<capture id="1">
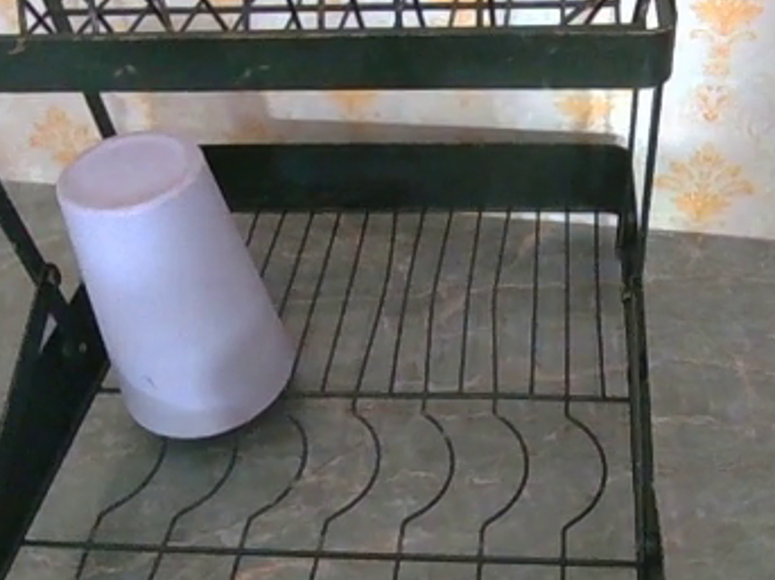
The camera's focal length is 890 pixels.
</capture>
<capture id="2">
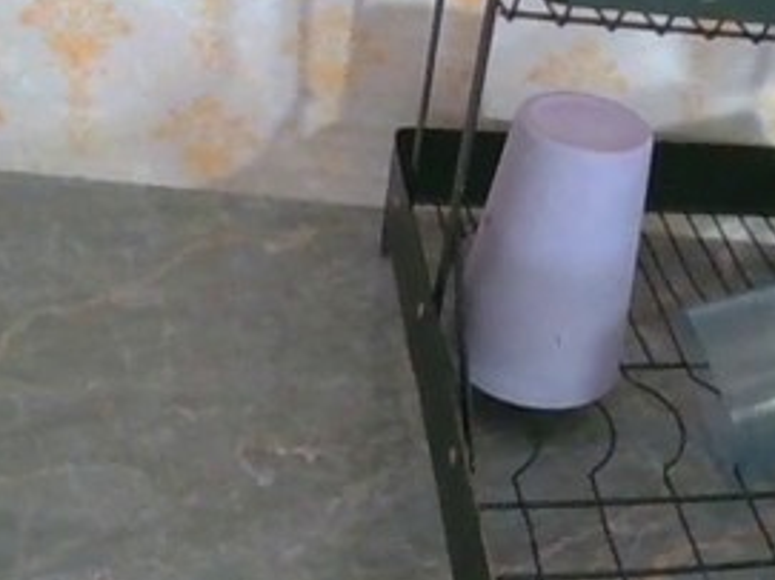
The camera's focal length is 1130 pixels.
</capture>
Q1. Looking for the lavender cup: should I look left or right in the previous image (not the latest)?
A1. left

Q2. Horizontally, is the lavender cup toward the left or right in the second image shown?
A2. right

